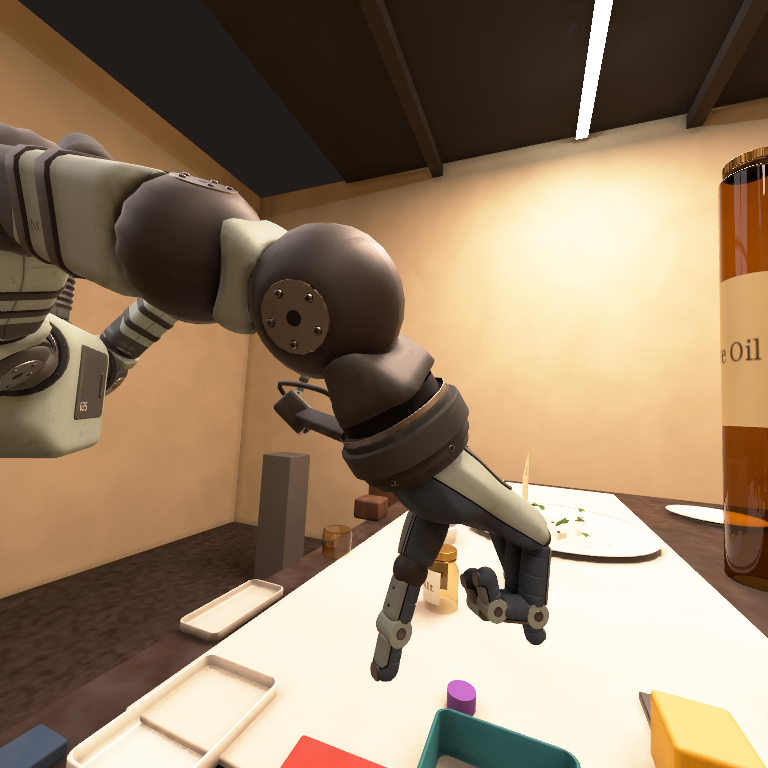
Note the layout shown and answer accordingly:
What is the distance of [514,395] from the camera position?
252.2 centimetres

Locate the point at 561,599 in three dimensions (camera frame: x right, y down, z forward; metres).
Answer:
(0.263, 0.319, 0.552)

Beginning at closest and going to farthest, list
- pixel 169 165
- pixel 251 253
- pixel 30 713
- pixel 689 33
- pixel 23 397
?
pixel 251 253 < pixel 23 397 < pixel 30 713 < pixel 689 33 < pixel 169 165

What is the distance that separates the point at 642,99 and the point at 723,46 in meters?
0.400

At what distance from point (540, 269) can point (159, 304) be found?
2.739 m

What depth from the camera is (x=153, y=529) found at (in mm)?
2607

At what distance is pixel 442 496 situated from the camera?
165 mm

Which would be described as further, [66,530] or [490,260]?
[490,260]

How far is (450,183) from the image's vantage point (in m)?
2.837

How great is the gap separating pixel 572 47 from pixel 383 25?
3.257 feet

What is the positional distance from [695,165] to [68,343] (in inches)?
124.82

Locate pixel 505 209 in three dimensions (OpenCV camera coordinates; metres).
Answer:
(0.868, -1.247, 2.662)

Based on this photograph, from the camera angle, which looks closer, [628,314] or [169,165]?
[628,314]

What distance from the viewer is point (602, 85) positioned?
2.138m

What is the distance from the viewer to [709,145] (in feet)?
7.346

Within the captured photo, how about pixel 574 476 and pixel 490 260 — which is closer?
pixel 574 476

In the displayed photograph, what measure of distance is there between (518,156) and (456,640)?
3071mm

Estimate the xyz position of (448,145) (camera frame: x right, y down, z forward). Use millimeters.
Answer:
(464, -1714, 2678)

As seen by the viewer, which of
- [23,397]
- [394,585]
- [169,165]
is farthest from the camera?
[169,165]

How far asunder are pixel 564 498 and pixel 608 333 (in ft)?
4.909

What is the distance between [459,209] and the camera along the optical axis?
109.86 inches

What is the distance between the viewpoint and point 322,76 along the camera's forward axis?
217.9cm

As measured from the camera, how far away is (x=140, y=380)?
98.40 inches
